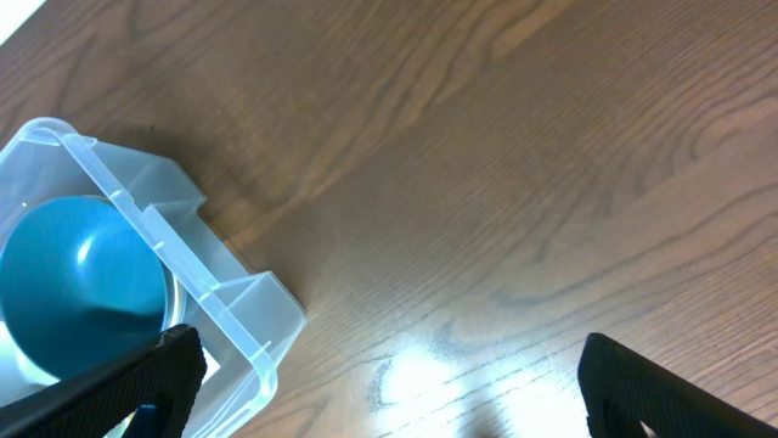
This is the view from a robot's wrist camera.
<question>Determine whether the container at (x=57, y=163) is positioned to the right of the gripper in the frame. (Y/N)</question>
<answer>N.</answer>
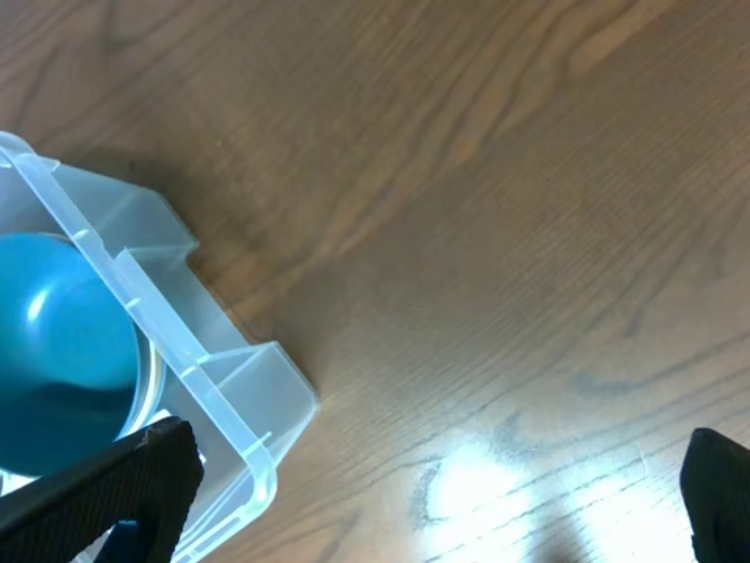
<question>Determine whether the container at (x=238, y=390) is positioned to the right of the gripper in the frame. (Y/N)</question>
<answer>N.</answer>
